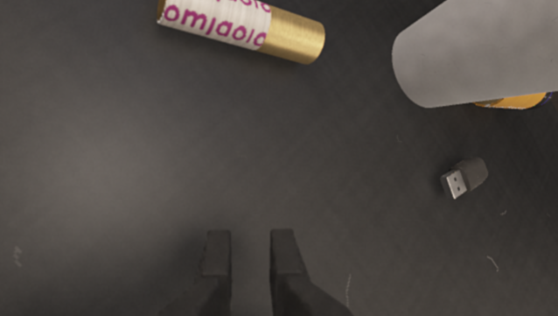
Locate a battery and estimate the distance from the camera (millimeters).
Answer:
(237, 19), 125 millimeters

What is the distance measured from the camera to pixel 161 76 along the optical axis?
0.125m

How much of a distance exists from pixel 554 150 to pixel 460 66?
0.538ft

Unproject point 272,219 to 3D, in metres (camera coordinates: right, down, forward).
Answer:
(-0.003, 0.024, 0.142)

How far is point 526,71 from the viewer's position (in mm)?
144

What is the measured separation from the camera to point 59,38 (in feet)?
0.356

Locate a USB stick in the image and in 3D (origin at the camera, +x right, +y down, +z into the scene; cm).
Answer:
[463,177], at (9.8, 1.0, 19.7)

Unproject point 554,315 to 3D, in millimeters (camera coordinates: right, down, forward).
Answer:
(170, 97, 240)

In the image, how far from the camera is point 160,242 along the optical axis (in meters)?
0.119

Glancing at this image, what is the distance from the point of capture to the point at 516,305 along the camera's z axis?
22.0 cm

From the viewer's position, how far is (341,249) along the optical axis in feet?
0.521

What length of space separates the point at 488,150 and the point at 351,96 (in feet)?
0.363

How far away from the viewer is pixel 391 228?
0.577ft

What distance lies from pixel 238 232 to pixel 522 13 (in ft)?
0.432

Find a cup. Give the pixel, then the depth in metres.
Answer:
[522, 25], 0.135 metres

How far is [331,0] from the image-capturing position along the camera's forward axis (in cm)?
17.5
